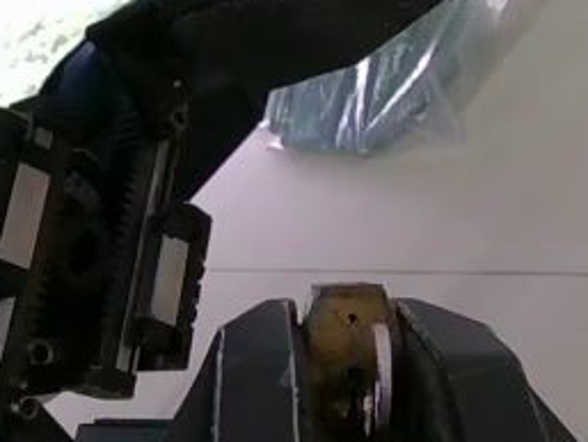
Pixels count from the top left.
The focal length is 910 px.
Quick one: depth of pixel (x=168, y=95) (mm)?
173
Depth estimate for pixel (x=131, y=301), please. I need it in mm.
171
I'm trying to figure out how much farther back pixel (x=438, y=175) is than pixel (x=239, y=388). Any idea (mm)?
397
What depth does the camera see pixel (x=472, y=72) at (mm)?
535
Pixel (x=94, y=172) — depth (mm)?
172
distance camera pixel (x=362, y=156)
I need it in mm.
549
